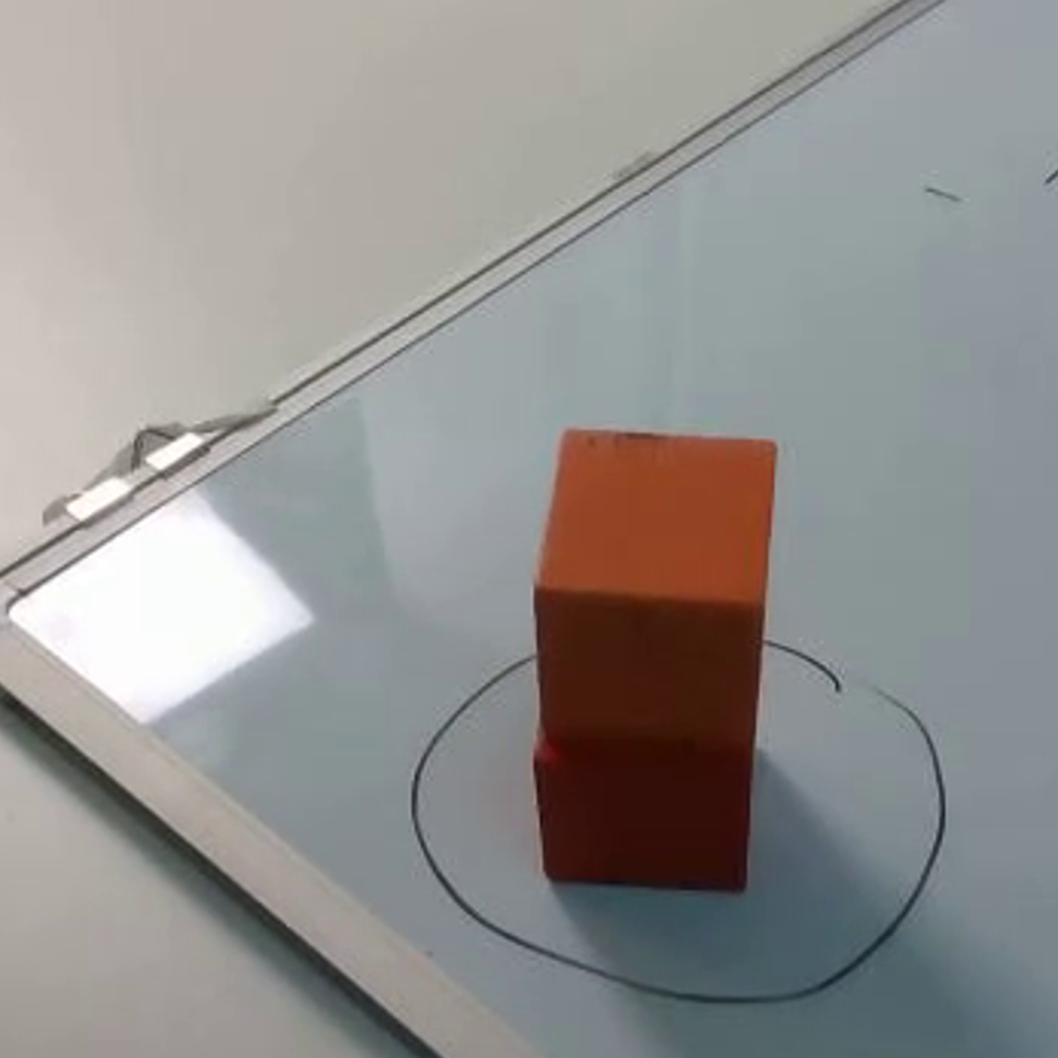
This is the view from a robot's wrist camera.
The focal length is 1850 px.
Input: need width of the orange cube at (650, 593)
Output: Approximately 4.7 cm.
